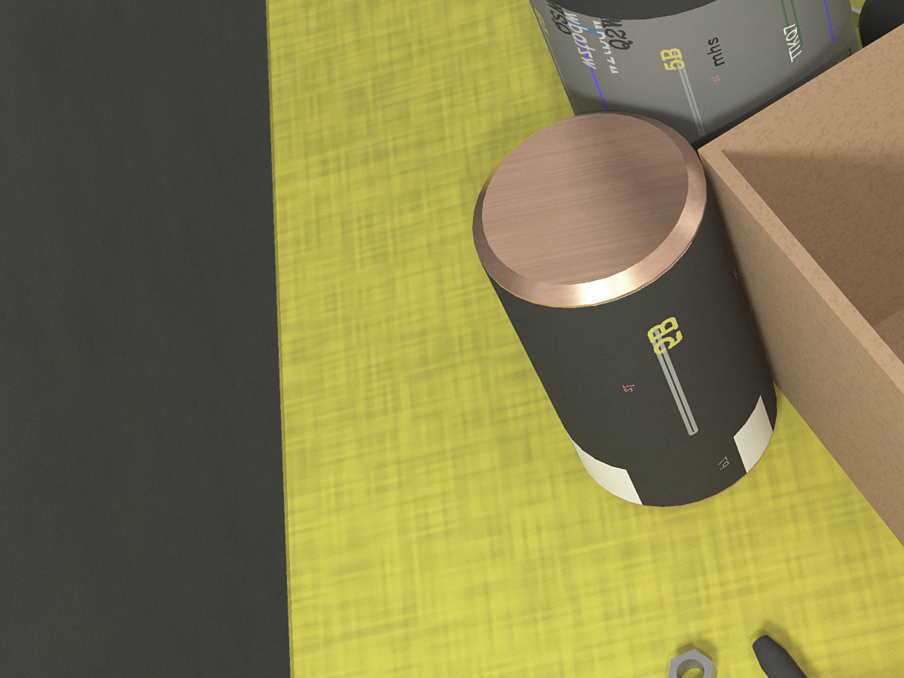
[request] Which is closer: the surface at <426, 120>, the surface at <559, 361>? Reply in plain English.
[reply] In this photo, of the surface at <426, 120> and the surface at <559, 361>, the one closer to the camera is the surface at <559, 361>.
[request] Camera-to-can seen at <629, 305> range? Reply in plain English.
[reply] The camera sees the can seen at <629, 305> at a depth of 51.8 cm.
[request] Estimate depth: the surface at <289, 90>. Reply in plain English.
[reply] The surface at <289, 90> lies at roughly 76.4 cm from the camera.
[request] checking depth order, the surface at <179, 139> or the surface at <289, 413> nearer the camera? Reply in plain English.
[reply] Measured from the camera, the closer of the surface at <179, 139> and the surface at <289, 413> is the surface at <289, 413>.
[request] Along the viewing direction, how far away is the surface at <648, 353>? Reply in plain English.
[reply] The z-distance from the camera to the surface at <648, 353> is 53.7 cm.
[request] What's the camera depth reading for the surface at <561, 171>? Reply in plain English.
[reply] The surface at <561, 171> has a depth from the camera of 53.8 cm.
